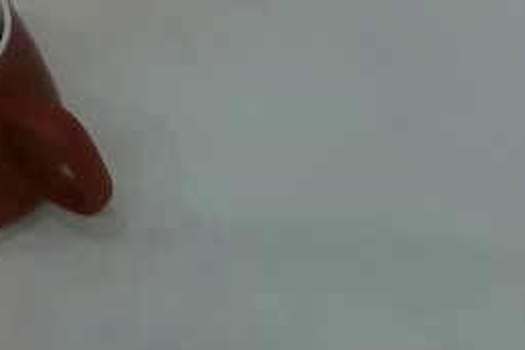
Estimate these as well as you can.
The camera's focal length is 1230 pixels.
Edge to edge, the handle @ [49, 137] spans 2.9 centimetres.
The photo places the handle @ [49, 137] at a depth of 52.9 centimetres.
End to end, the handle @ [49, 137] spans about 6.2 centimetres.
